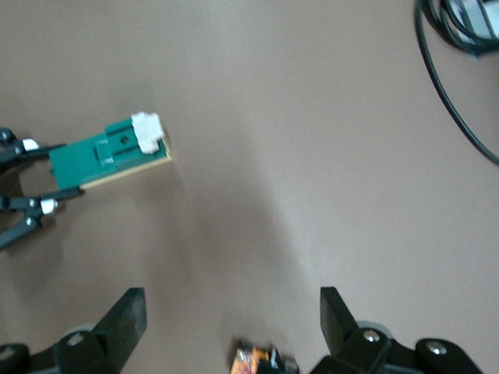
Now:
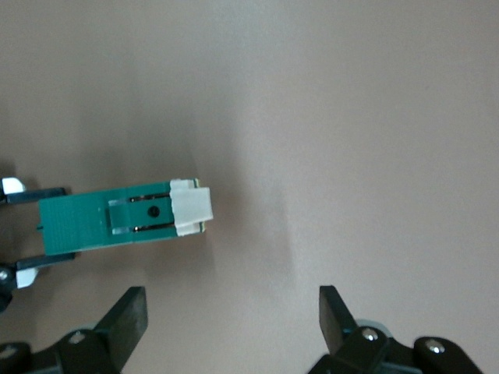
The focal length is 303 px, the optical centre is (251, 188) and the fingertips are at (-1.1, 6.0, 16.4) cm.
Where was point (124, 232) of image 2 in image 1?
[109, 162]
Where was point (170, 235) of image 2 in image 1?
[138, 154]
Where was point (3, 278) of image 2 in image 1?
[31, 205]
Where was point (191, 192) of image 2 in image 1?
[146, 120]
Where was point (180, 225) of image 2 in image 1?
[142, 143]
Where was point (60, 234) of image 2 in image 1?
[66, 173]
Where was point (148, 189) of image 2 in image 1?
[118, 125]
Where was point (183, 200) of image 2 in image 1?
[142, 126]
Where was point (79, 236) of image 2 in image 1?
[79, 171]
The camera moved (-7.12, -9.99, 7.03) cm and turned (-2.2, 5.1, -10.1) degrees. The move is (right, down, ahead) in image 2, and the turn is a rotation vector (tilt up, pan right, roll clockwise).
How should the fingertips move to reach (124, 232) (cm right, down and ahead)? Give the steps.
Same point in image 1: (109, 162)
Lens distortion: small
Corrected for the turn = (109, 162) rotated by (2.2, -5.1, 10.1) degrees = (82, 120)
Parallax in y = 120 - 232 = -112 px
Pixels from centre = 120 - 188 = -68 px
Depth = (focal length × move down - pixels from centre × move ahead) / parallax = (303 × (-9.99) - (-68) × 7.03) / (-112) = (-3026.97 - (-478.04)) / (-112) = -2548.93 / (-112) = 22.8 cm
Right of the camera = (x - centre x) × depth / focal length = (124 - 251) × 22.8 / 303 = -9.6 cm
Down from the camera = (y - centre y) × depth / focal length = (232 - 188) × 22.8 / 303 = 3.3 cm
Offset = (right, down, depth) - fingertips = (-9.6, 3.3, 22.8) - (-1.1, 6.0, 16.4) = (-8.5, -2.7, 6.4) cm
Between the fingers? no
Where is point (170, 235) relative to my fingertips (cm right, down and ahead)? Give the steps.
Same point in image 1: (138, 154)
Lens distortion: small
Corrected for the turn = (138, 154) rotated by (2.2, -5.1, 10.1) degrees = (115, 118)
Parallax in y = 118 - 235 = -117 px
Pixels from centre = 118 - 188 = -70 px
Depth = (focal length × move down - pixels from centre × move ahead) / parallax = (303 × (-9.99) - (-70) × 7.03) / (-117) = (-3026.97 - (-492.1)) / (-117) = -2534.87 / (-117) = 21.7 cm
Right of the camera = (x - centre x) × depth / focal length = (170 - 251) × 21.7 / 303 = -5.8 cm
Down from the camera = (y - centre y) × depth / focal length = (235 - 188) × 21.7 / 303 = 3.4 cm
Offset = (right, down, depth) - fingertips = (-5.8, 3.4, 21.7) - (-1.1, 6.0, 16.4) = (-4.7, -2.6, 5.3) cm
Between the fingers? no
